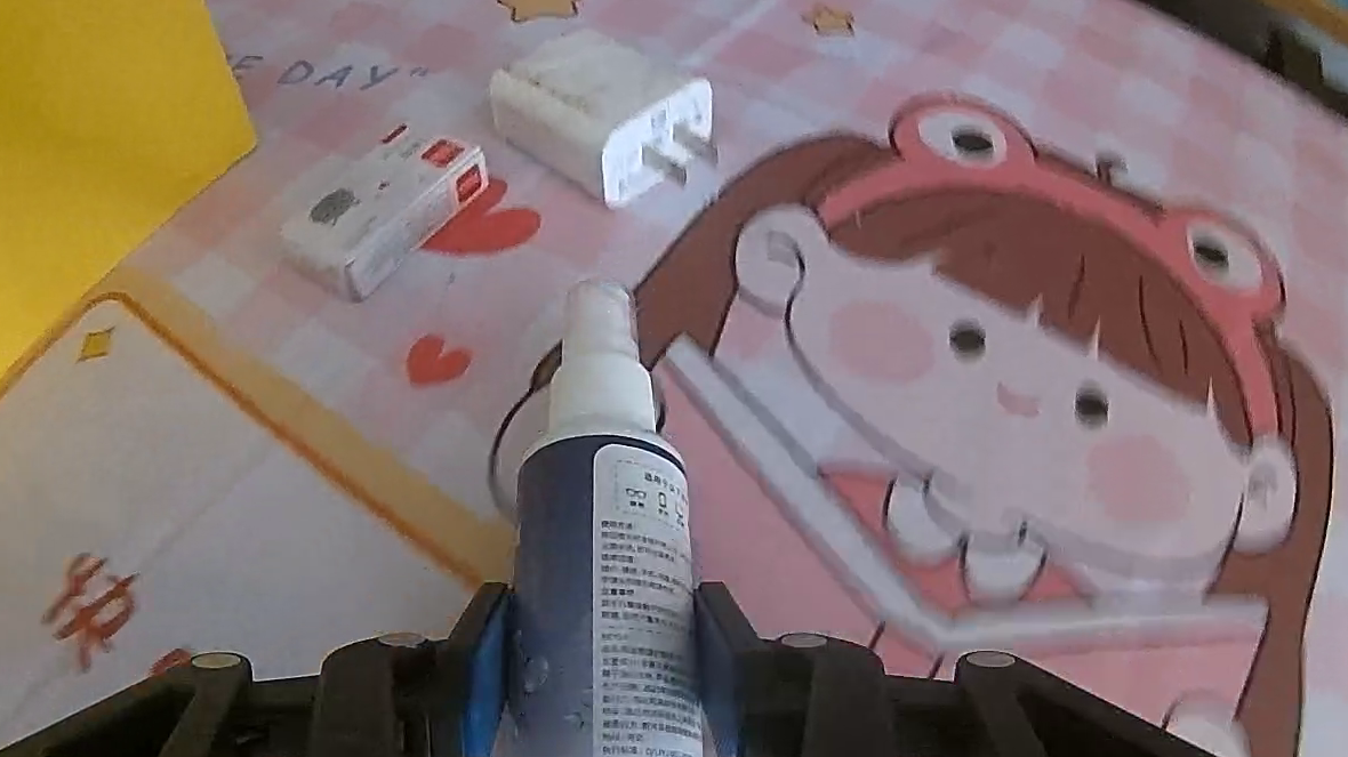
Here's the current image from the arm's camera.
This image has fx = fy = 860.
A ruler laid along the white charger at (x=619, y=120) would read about 0.06 m.
